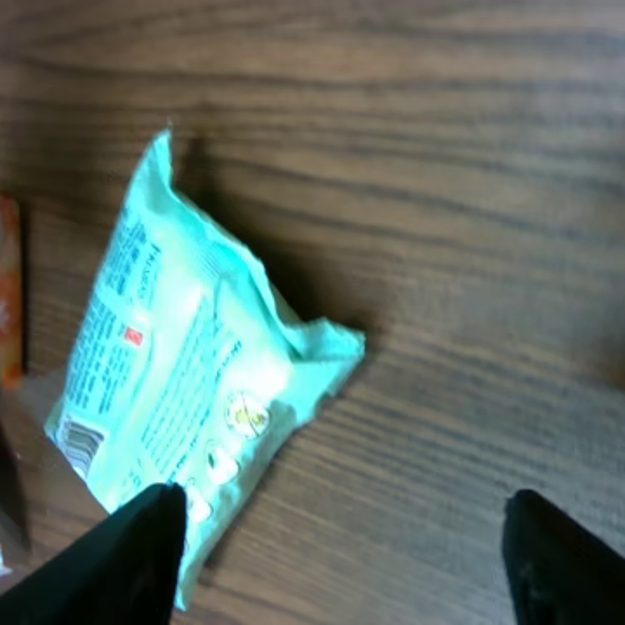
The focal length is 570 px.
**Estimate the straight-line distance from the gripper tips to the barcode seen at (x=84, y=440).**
About 11.5 cm

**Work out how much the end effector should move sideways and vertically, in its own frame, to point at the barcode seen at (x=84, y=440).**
8.3 cm to the left, then 3.8 cm down

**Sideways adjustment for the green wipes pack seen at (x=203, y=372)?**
3.5 cm to the left

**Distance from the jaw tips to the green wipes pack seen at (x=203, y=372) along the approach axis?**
About 4.7 cm

